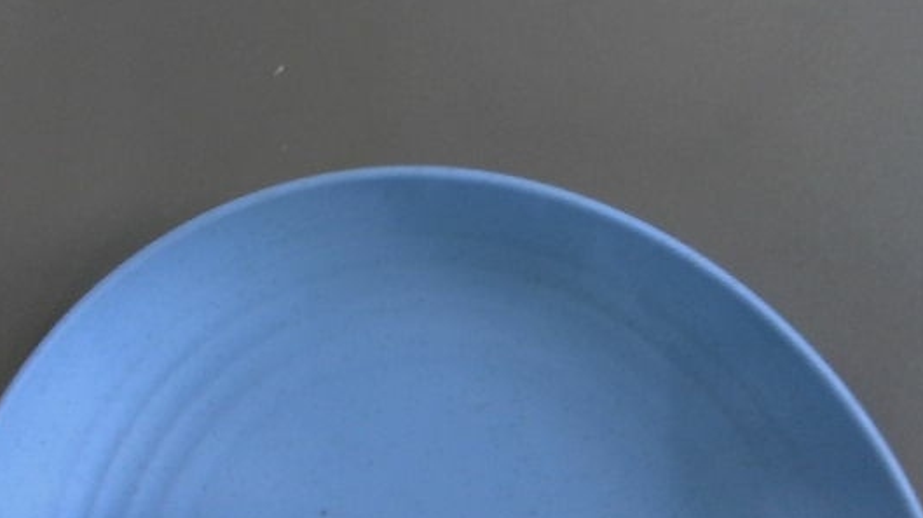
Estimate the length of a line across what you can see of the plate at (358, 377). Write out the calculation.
Actual size: about 18.8 cm
Edges: (14, 381), (838, 381)
Apparent size = 838 - 14 = 824 px
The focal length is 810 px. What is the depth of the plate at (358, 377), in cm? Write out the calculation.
Depth = focal length * actual size / apparent size = 810 * 18.8 / 824 = 18.5 cm
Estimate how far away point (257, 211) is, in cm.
19.2
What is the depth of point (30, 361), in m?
0.19
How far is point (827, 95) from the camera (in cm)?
20.0
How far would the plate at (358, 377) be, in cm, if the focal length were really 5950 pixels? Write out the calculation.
Depth = focal length * actual size / apparent size = 5950 * 18.8 / 824 = 135.8 cm
